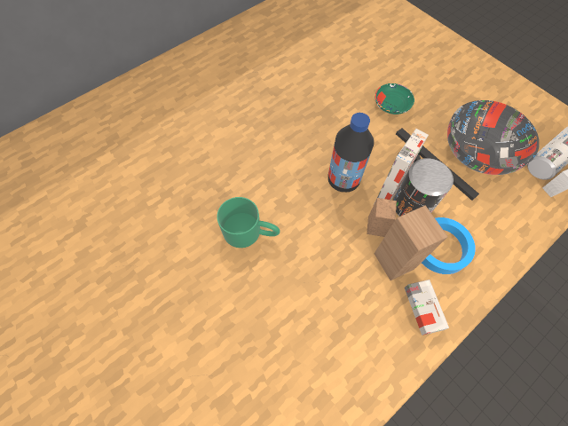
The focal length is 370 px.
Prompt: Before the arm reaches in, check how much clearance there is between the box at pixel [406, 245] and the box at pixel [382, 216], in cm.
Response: 2 cm

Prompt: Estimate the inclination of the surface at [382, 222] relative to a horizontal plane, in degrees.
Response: 89°

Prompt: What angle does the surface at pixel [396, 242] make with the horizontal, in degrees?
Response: 90°

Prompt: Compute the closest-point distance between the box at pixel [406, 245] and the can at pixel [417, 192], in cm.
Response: 5 cm

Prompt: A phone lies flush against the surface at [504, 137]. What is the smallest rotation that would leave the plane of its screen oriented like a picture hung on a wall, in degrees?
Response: 54°

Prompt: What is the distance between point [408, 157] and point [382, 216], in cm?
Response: 11 cm

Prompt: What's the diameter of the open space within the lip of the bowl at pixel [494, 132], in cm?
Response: 16 cm

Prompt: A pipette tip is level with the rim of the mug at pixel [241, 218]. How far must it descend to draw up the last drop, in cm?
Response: 6 cm

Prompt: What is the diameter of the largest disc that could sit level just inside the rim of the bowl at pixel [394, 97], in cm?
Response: 8 cm

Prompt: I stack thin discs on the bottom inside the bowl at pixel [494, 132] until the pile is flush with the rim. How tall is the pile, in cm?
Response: 6 cm

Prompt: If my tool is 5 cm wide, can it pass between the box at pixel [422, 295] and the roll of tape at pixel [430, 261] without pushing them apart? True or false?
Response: false

